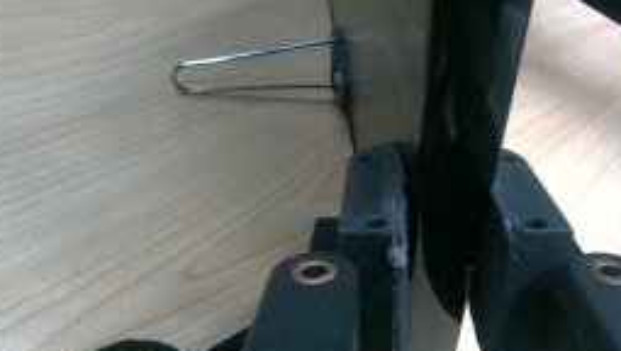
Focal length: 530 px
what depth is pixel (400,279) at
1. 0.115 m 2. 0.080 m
2
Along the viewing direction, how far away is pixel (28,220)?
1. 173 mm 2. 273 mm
1
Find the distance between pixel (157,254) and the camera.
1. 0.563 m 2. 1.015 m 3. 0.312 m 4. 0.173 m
4
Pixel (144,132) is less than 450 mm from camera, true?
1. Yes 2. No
1
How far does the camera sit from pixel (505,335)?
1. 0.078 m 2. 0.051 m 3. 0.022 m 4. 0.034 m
1
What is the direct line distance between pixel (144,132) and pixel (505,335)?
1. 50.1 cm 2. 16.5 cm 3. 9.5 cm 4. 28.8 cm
2
